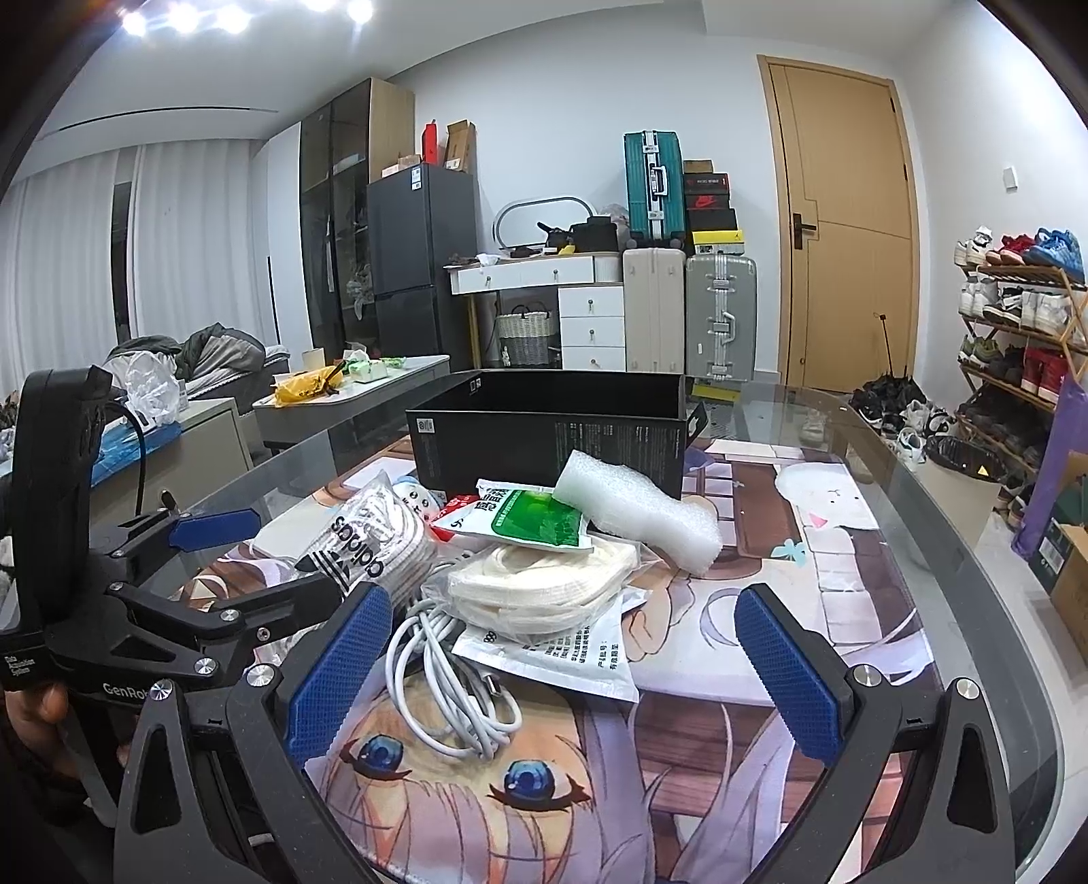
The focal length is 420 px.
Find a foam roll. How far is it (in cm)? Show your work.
Location: (621, 502)
Endpoints: (562, 473), (720, 550)
Span in pixels = √((720 − 562)² + (550 − 473)²) = 176 px
Real span ≈ 9.1 cm
Distance from the camera = focal length × real span / span in pixels = 420 × 9.1 / 176 = 21.7 cm
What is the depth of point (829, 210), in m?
1.68
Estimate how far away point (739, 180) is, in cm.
179.7
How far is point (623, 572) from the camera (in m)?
0.17
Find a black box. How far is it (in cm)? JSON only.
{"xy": [508, 425], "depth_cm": 24.1}
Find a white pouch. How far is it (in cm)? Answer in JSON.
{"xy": [587, 661], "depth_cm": 13.9}
